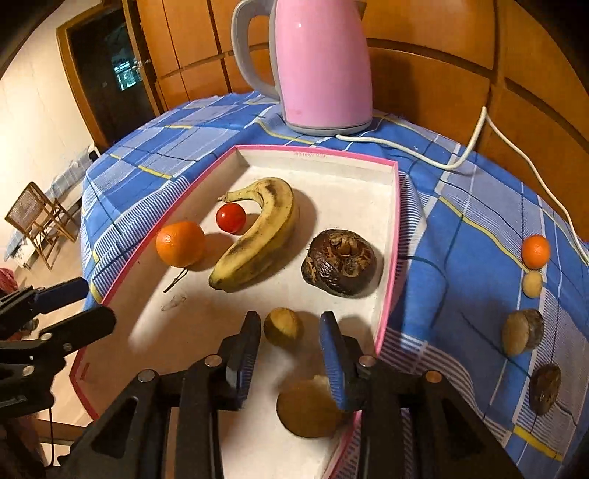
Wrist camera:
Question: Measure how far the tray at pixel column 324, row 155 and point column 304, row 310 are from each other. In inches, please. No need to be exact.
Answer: 6in.

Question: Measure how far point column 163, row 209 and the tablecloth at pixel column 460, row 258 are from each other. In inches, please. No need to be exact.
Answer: 11in.

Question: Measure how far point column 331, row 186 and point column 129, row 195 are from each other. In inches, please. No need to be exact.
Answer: 12in.

